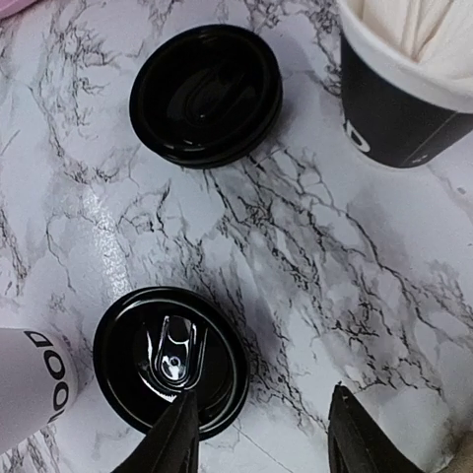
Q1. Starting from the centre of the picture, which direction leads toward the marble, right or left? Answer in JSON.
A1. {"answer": "right"}

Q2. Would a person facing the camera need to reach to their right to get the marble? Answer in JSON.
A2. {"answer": "no"}

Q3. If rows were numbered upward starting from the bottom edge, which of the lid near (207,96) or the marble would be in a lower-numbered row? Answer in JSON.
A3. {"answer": "the marble"}

